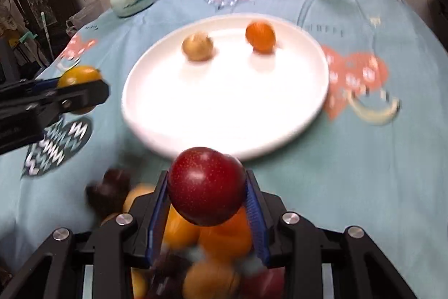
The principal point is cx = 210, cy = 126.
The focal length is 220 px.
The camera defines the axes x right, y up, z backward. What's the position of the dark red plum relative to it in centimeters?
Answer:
[0.0, -2.8, -9.3]
